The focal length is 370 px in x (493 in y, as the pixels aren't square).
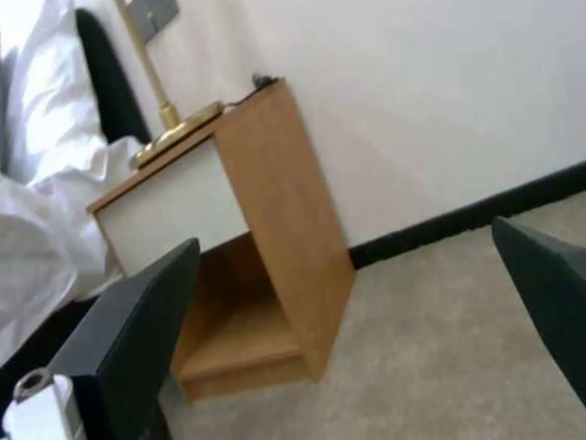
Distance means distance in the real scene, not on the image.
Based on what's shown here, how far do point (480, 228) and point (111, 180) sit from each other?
0.92 meters

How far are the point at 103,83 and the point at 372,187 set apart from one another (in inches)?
30.83

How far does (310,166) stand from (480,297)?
0.43m

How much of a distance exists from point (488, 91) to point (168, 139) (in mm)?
663

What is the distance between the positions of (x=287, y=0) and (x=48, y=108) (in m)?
0.65

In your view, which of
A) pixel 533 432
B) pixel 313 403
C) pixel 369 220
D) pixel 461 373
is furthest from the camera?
pixel 369 220

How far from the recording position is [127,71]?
3.575ft

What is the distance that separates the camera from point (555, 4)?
0.64 meters

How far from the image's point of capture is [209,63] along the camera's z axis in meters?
0.97

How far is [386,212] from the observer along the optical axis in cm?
91.9

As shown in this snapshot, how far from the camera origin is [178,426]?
0.89m

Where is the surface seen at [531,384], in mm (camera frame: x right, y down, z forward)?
(331, 171, 492)

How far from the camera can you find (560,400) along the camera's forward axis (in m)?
0.45

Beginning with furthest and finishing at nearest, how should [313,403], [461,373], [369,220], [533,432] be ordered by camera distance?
[369,220], [313,403], [461,373], [533,432]

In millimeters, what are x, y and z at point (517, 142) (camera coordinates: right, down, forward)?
(478, -123, 743)

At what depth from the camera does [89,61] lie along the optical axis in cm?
104.0

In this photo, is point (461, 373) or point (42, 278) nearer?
point (461, 373)

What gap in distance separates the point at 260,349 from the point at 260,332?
65mm

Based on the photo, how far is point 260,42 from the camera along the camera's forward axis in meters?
0.90

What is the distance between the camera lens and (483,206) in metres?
0.81

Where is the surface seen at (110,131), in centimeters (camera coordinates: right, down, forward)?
(-51.7, -19.0, 106.6)

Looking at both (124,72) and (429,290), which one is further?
(124,72)
